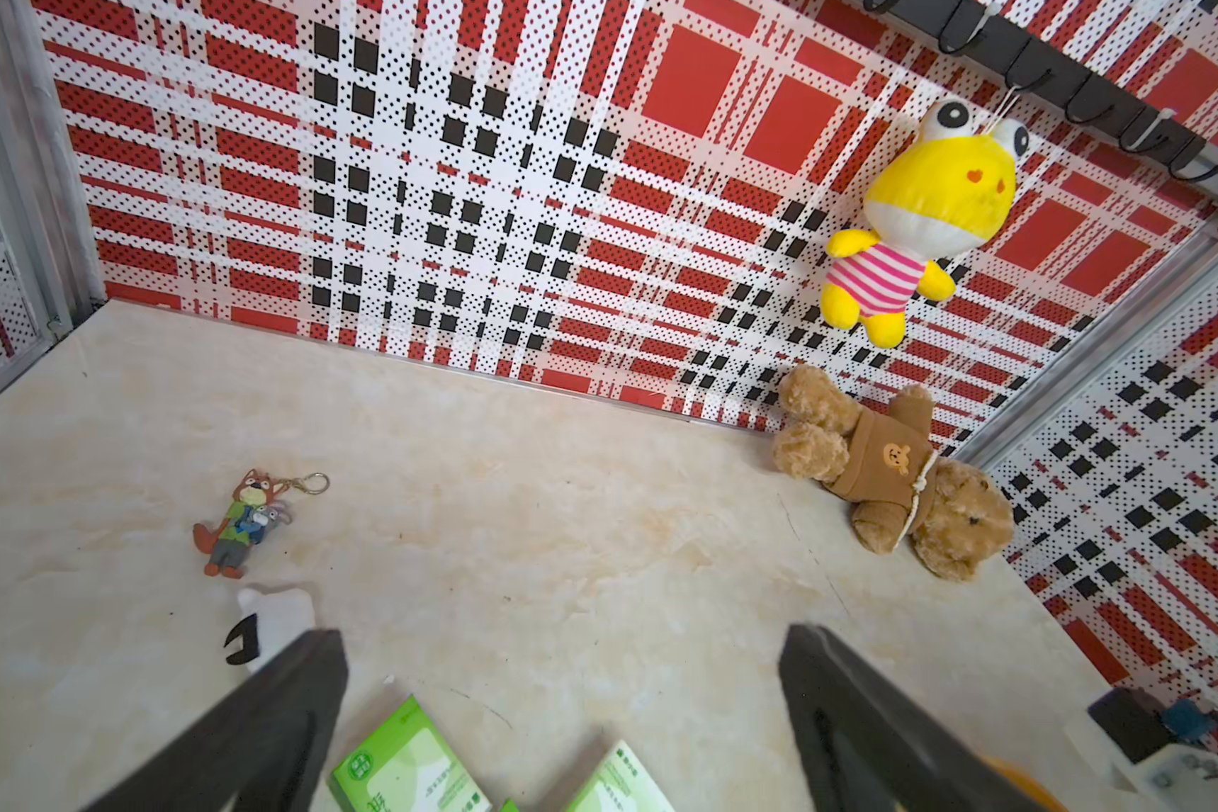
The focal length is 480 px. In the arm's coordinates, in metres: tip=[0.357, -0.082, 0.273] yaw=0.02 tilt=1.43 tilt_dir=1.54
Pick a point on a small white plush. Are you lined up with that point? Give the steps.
Small white plush: pixel (278, 615)
Where the gripper would land if lowered straight down: below the picture
Gap right in the picture ~ -0.107 m
Gap up in the picture ~ 0.115 m
Picture right, in the arm's axes = (cos(yaw), sin(yaw)) = (cos(0.02), sin(0.02)) = (1.000, 0.020)
Picture up, in the arm's axes = (-sin(yaw), cos(yaw)) = (-0.020, 1.000)
Move = gap right * picture right + gap up * picture up = -0.107 * (1.000, 0.020) + 0.115 * (-0.020, 1.000) = (-0.109, 0.113) m
New position = tip + move = (0.357, -0.082) + (-0.109, 0.113) = (0.248, 0.031) m
Distance to move = sqrt((-0.109)**2 + 0.113**2) = 0.157 m
Lined up (within 0.02 m)? 0.157 >= 0.02, so no
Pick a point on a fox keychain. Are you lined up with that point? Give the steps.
Fox keychain: pixel (258, 512)
Where the gripper would land if lowered straight down: below the picture
Gap right in the picture ~ -0.152 m
Gap up in the picture ~ 0.185 m
Picture right, in the arm's axes = (cos(yaw), sin(yaw)) = (cos(0.02), sin(0.02)) = (1.000, 0.020)
Picture up, in the arm's axes = (-sin(yaw), cos(yaw)) = (-0.020, 1.000)
Move = gap right * picture right + gap up * picture up = -0.152 * (1.000, 0.020) + 0.185 * (-0.020, 1.000) = (-0.156, 0.182) m
New position = tip + move = (0.357, -0.082) + (-0.156, 0.182) = (0.201, 0.100) m
Distance to move = sqrt((-0.156)**2 + 0.182**2) = 0.240 m
Lined up (within 0.02 m)? 0.240 >= 0.02, so no
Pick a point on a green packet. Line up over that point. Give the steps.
Green packet: pixel (405, 771)
Where the gripper would land if lowered straight down: below the picture
Gap right in the picture ~ -0.010 m
Gap up in the picture ~ 0.048 m
Picture right, in the arm's axes = (cos(yaw), sin(yaw)) = (cos(0.02), sin(0.02)) = (1.000, 0.020)
Picture up, in the arm's axes = (-sin(yaw), cos(yaw)) = (-0.020, 1.000)
Move = gap right * picture right + gap up * picture up = -0.010 * (1.000, 0.020) + 0.048 * (-0.020, 1.000) = (-0.011, 0.048) m
New position = tip + move = (0.357, -0.082) + (-0.011, 0.048) = (0.346, -0.034) m
Distance to move = sqrt((-0.011)**2 + 0.048**2) = 0.049 m
Lined up before the move (within 0.02 m)? 0.049 >= 0.02, so no
